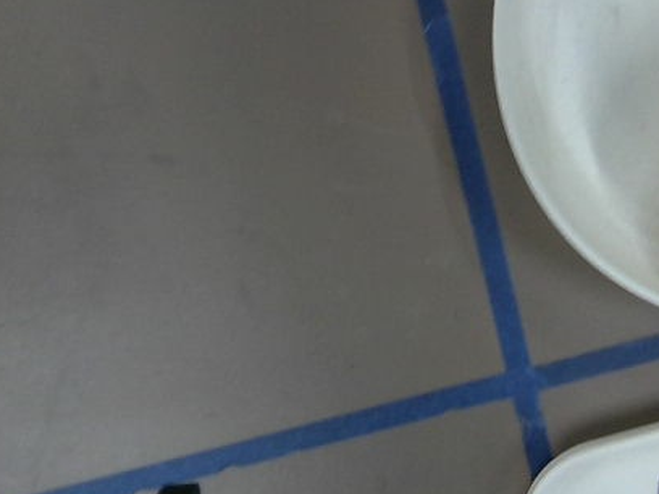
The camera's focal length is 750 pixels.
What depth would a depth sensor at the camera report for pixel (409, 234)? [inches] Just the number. 10.8
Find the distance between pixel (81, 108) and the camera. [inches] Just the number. 10.7
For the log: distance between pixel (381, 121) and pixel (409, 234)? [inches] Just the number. 1.7
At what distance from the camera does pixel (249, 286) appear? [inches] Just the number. 11.0
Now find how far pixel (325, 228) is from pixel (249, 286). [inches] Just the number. 1.4
